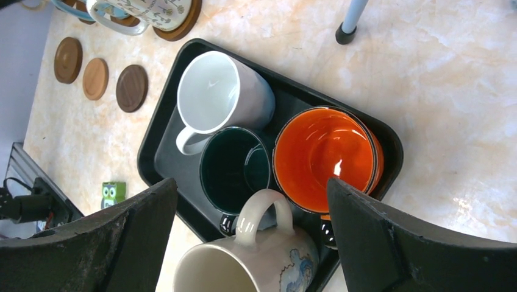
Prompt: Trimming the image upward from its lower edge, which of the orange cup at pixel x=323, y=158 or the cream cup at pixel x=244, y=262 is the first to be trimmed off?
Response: the cream cup

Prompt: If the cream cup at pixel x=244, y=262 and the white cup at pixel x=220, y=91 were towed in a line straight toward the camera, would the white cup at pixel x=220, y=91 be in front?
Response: no

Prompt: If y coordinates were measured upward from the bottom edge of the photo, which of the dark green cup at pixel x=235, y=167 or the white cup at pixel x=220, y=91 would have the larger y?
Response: the white cup

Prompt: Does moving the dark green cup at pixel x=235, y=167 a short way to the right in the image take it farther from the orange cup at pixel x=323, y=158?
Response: no

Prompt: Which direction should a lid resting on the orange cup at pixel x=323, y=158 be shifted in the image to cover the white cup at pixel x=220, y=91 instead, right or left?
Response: left

